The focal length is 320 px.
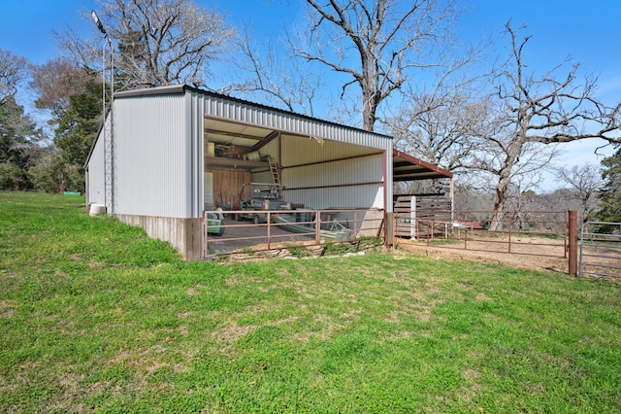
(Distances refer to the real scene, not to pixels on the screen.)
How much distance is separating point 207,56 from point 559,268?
22613 mm

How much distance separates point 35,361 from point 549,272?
8.85 m

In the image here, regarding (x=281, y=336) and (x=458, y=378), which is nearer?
(x=458, y=378)

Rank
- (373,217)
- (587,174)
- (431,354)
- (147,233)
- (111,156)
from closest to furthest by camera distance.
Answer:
(431,354), (147,233), (111,156), (373,217), (587,174)

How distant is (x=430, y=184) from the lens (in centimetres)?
2498

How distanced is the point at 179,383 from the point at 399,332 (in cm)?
239

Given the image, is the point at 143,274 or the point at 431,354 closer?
the point at 431,354

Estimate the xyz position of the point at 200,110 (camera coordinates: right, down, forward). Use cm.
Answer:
(-233, -205, 675)

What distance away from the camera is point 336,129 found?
9.94 meters

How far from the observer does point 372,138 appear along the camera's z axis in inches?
431

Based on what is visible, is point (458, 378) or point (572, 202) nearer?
point (458, 378)

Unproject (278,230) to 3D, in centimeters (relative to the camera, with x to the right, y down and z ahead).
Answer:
(-113, 85, 1137)

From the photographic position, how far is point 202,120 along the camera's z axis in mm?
6766

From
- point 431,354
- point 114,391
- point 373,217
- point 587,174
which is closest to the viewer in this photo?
point 114,391

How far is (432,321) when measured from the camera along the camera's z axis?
4.12m

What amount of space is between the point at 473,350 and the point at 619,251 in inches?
428

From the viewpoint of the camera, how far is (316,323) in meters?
3.96

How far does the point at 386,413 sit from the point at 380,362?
0.68m

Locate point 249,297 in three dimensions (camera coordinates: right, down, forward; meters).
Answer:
(-0.89, 1.34, 4.70)

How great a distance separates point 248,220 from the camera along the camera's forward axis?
1373cm

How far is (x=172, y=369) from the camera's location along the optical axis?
2.87m

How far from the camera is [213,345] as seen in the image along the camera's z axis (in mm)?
3318

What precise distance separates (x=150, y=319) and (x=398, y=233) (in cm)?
1120
